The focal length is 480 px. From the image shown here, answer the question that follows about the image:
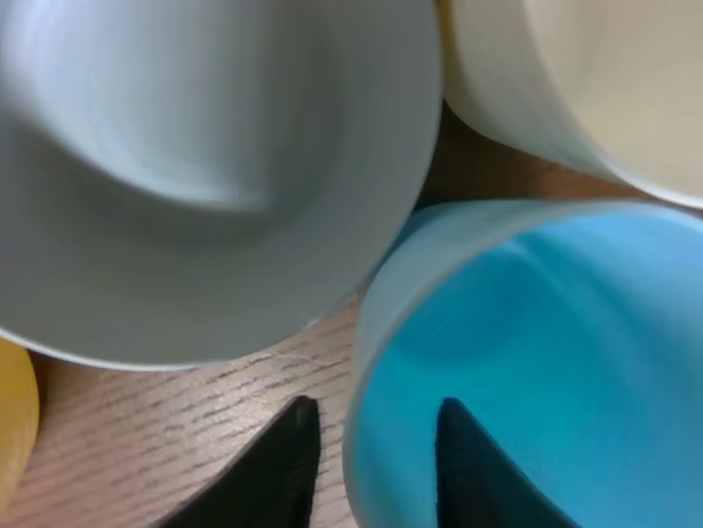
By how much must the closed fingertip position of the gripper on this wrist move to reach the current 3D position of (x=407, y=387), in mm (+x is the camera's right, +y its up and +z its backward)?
(14, -4, -52)

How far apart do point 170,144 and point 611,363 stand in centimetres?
13.4

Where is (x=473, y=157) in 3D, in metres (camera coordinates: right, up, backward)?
(0.038, 0.033, -0.147)

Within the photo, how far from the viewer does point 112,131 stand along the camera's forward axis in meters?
0.137

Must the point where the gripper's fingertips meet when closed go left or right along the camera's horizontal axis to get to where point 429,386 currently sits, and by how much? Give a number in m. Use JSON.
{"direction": "right", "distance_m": 0.021}

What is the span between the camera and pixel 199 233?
0.145 meters

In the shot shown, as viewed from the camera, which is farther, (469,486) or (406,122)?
(406,122)

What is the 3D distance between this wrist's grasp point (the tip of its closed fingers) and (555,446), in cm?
5.3

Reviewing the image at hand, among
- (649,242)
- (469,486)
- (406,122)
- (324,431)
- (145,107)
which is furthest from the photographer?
(324,431)

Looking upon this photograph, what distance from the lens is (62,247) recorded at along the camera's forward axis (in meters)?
0.125

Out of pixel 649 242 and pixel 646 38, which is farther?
pixel 646 38

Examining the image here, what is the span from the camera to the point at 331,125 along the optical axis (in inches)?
5.48

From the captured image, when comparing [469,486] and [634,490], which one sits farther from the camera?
[634,490]

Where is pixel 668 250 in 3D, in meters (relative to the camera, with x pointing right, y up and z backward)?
(0.060, 0.003, -0.087)

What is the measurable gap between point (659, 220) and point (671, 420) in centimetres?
4.9

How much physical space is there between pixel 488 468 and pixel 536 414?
7.4 centimetres

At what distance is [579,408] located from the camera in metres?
0.120

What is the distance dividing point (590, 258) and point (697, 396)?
0.129 feet

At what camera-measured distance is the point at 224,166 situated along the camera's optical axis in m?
0.142

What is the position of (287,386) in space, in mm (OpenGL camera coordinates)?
(-21, -41, -159)

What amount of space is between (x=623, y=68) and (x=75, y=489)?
0.217m

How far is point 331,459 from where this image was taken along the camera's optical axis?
0.167m

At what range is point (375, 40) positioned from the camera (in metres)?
0.117

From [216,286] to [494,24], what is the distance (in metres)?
0.094

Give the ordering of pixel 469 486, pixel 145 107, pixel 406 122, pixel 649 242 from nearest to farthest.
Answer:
1. pixel 469 486
2. pixel 649 242
3. pixel 406 122
4. pixel 145 107

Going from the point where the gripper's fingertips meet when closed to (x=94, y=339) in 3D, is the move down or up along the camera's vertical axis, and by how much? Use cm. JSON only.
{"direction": "up", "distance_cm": 1.8}

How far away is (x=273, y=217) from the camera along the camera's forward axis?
145 millimetres
